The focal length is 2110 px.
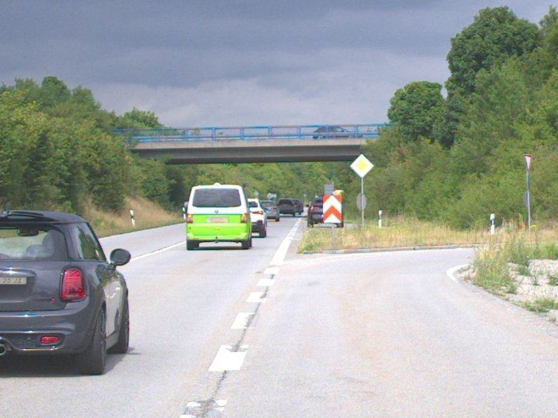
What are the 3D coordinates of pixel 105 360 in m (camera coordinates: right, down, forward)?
(-1.39, 1.21, 16.97)

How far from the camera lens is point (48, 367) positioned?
59.0 feet

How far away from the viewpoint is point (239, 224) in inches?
2435

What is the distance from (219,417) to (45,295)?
3111 millimetres

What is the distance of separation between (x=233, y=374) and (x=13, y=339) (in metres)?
1.90

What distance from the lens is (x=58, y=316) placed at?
16.8m

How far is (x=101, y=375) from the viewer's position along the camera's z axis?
56.3 feet

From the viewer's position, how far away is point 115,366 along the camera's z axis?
59.6 feet

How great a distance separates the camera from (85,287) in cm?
1694

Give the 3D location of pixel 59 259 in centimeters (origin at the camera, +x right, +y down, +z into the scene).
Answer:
(-174, 40, 1687)

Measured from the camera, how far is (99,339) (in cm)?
1693

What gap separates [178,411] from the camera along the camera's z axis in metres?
14.5

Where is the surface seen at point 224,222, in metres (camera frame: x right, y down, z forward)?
(-1.60, 0.38, 61.80)

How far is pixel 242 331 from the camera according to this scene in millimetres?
22558
